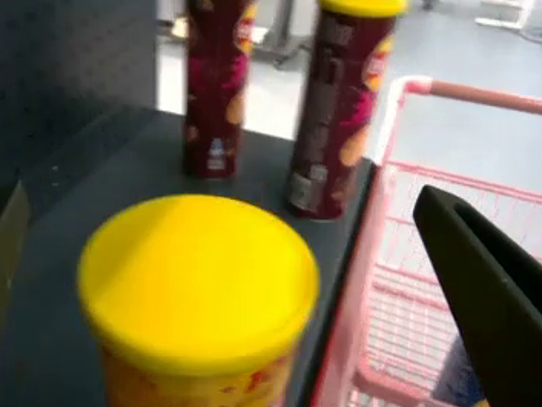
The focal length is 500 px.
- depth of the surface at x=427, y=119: 330 cm
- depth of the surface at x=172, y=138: 64 cm
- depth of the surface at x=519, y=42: 471 cm
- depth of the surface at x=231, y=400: 14 cm
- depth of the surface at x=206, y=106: 49 cm
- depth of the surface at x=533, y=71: 418 cm
